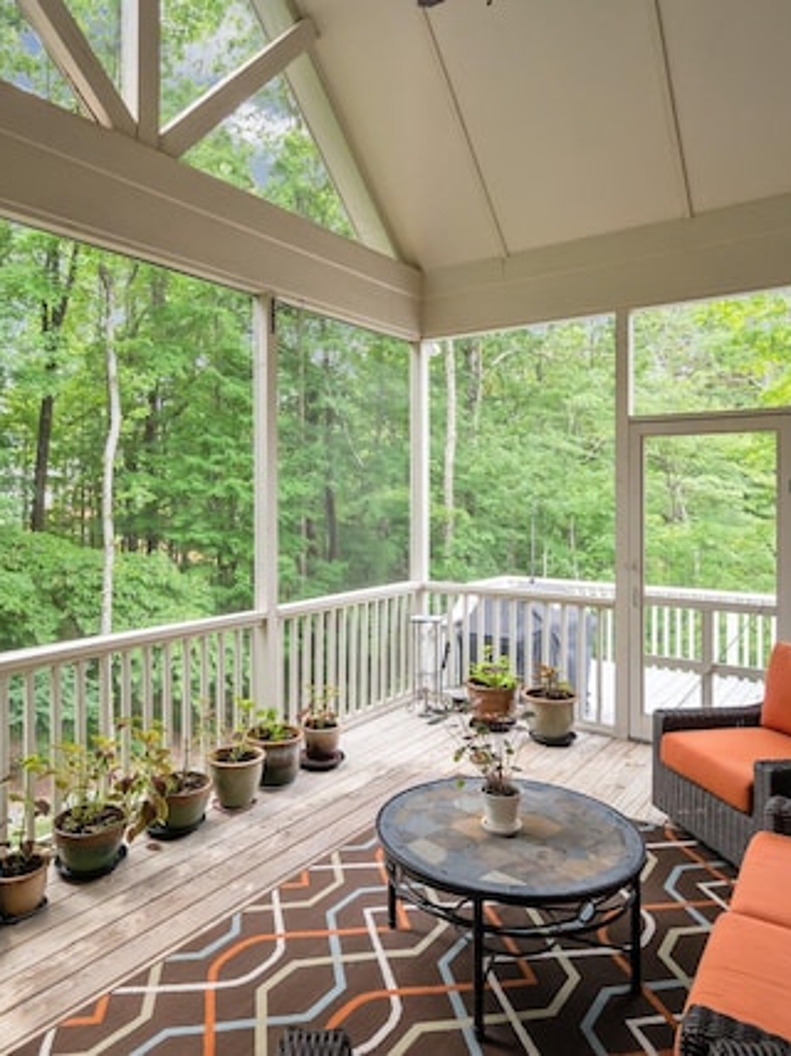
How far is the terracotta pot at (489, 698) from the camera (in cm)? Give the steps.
Opposite edges: (468, 701), (516, 701)
True size ~ 32.2 cm
Apparent size = 516 - 468 = 48 px
Focal length ~ 700 px
Depth = focal length * true size / apparent size = 700 * 32.2 / 48 = 469.6 cm
